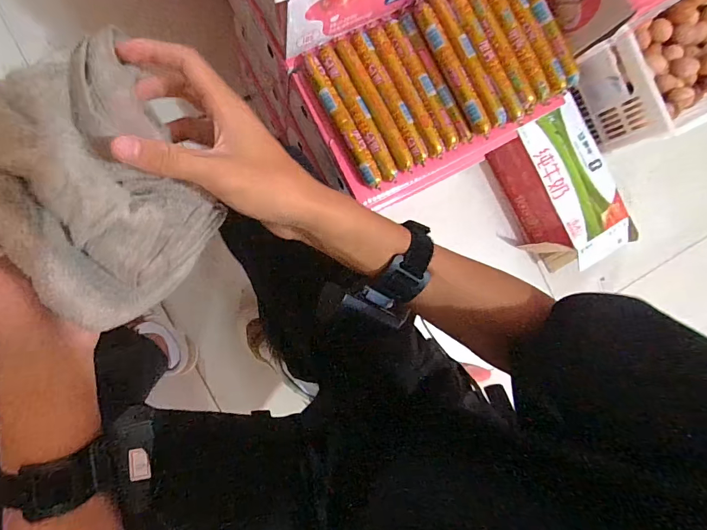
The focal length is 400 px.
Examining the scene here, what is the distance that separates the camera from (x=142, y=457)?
285 millimetres

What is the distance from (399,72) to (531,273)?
65.0 cm

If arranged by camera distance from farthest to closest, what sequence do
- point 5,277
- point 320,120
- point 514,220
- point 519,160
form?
point 514,220 > point 519,160 > point 320,120 > point 5,277

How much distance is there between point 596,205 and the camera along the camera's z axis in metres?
0.889

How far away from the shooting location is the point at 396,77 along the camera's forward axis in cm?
53.2

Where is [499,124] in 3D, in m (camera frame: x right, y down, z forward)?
(0.193, -0.188, 0.546)

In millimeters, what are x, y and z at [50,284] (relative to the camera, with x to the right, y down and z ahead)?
(-188, 12, 241)

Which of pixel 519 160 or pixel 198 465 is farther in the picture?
pixel 519 160

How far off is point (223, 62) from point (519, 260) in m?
0.805

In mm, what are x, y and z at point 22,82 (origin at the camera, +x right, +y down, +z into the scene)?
(-211, -117, 246)

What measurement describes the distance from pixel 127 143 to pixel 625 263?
1.541 meters

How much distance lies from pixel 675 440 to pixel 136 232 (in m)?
0.389

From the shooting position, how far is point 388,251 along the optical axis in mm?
299

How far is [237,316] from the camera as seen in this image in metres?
0.852

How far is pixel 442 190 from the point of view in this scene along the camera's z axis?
1.001 meters

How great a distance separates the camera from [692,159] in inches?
43.74

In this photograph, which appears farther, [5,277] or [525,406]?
[525,406]

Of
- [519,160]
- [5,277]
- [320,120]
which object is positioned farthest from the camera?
[519,160]

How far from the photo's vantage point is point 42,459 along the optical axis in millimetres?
258

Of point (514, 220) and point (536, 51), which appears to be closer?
point (536, 51)

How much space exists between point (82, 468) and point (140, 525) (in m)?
0.180

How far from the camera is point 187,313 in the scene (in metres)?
0.831

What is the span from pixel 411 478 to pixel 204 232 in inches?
13.96
